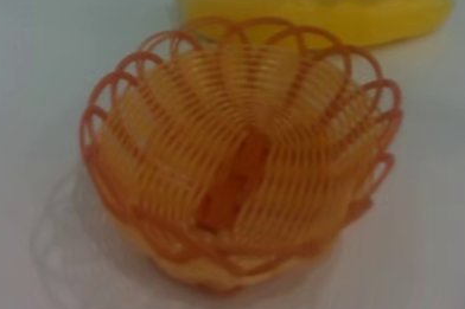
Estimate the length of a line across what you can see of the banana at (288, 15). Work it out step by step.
True size: about 17.8 cm
Edges: (178, 14), (447, 17)
Size in pixels = sqrt((447 - 178)^2 + (17 - 14)^2) = 269 px
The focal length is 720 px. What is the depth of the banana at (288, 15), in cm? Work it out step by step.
Distance = focal length * true size / size in pixels = 720 * 17.8 / 269 = 47.6 cm
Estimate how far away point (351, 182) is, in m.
0.305
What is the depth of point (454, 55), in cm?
46.5
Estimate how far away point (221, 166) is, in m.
0.332
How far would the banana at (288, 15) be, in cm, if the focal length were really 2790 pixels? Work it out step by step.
Distance = focal length * true size / size in pixels = 2790 * 17.8 / 269 = 184.6 cm
